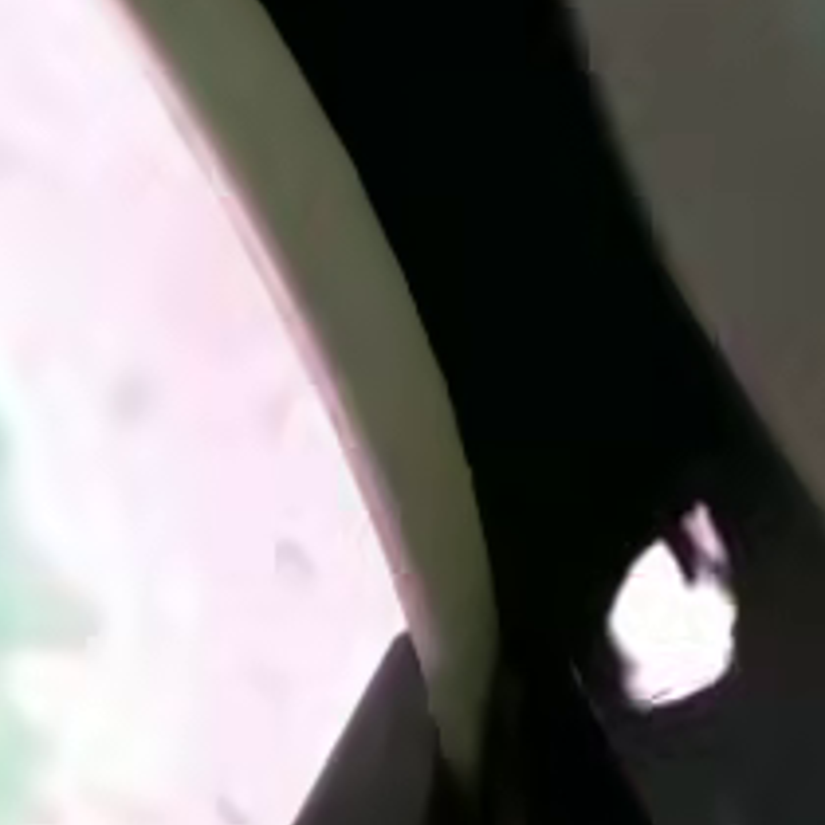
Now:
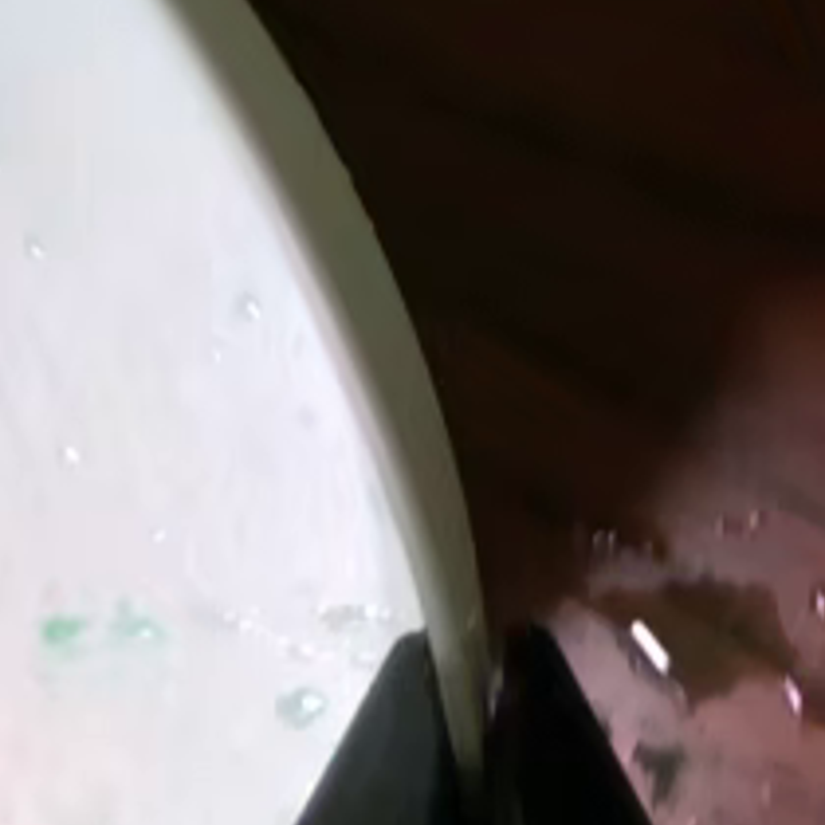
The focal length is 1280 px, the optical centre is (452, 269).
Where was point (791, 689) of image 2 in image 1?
out of view
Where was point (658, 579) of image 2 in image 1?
out of view
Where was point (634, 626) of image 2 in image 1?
out of view
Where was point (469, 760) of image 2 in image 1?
on the gripper
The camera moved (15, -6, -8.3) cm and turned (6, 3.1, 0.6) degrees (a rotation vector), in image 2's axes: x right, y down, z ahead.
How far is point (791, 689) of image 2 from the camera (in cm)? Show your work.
In image 1: out of view, so can't triangulate
Depth by eye ≈ 12.7 cm
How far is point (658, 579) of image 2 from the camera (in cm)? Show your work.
In image 1: out of view, so can't triangulate
Depth by eye ≈ 12.7 cm
